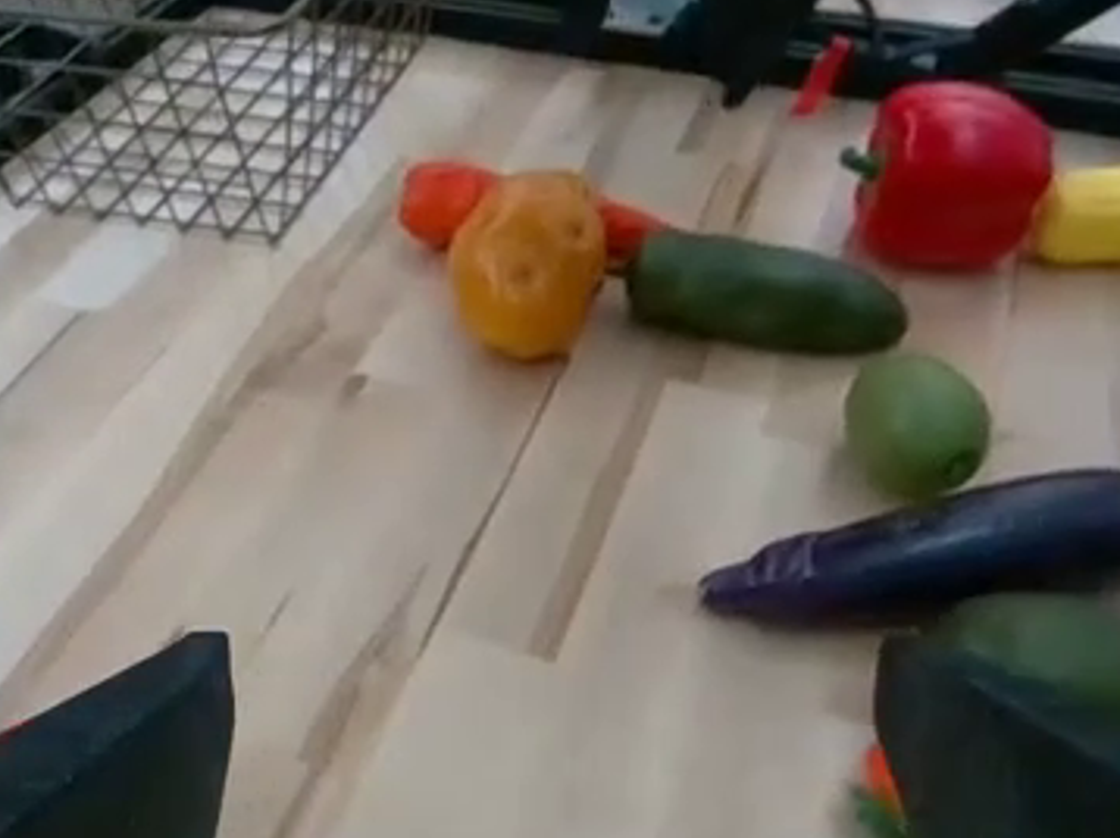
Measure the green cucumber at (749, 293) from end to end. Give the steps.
Actual span: about 12.2 cm
Opposite edges: (627, 270), (906, 323)
Apparent span = sqrt((906 - 627)^2 + (323 - 270)^2) = 284 px
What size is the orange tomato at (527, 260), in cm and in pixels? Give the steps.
Actual span: about 8.2 cm
Opposite edges: (527, 173), (527, 358)
Apparent span = 358 - 173 = 185 px
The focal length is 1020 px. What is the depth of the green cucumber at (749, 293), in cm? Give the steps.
Distance = focal length * actual span / apparent span = 1020 * 12.2 / 284 = 43.8 cm
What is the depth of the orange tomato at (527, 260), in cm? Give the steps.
Distance = focal length * actual span / apparent span = 1020 * 8.2 / 185 = 45.2 cm
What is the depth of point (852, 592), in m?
0.338
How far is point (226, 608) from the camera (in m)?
0.366
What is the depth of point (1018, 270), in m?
0.482
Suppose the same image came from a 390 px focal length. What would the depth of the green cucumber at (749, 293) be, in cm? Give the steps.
Distance = focal length * actual span / apparent span = 390 * 12.2 / 284 = 16.8 cm
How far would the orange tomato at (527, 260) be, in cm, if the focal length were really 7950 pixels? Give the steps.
Distance = focal length * actual span / apparent span = 7950 * 8.2 / 185 = 352.4 cm
